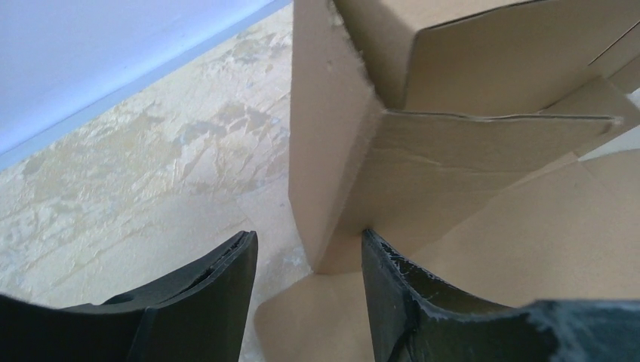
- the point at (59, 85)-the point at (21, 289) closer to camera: point at (21, 289)
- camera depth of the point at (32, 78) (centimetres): 27.4
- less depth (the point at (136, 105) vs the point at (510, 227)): point at (510, 227)
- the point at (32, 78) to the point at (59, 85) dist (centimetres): 2.0
